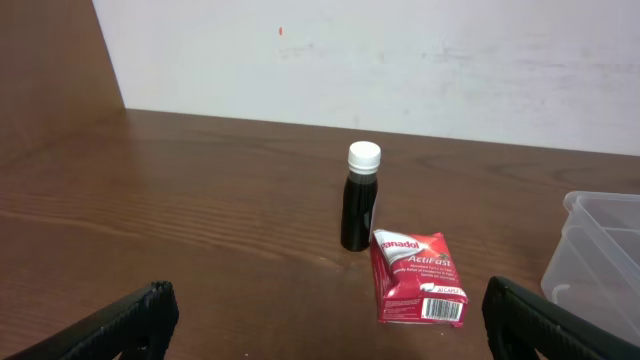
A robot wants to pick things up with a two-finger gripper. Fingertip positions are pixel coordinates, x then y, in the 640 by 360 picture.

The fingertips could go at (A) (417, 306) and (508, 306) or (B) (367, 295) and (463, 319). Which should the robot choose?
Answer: B

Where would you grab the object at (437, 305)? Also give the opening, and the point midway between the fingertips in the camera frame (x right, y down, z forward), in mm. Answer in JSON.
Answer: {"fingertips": [[370, 289], [461, 299]], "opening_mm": 80, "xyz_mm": [82, 101, 287]}

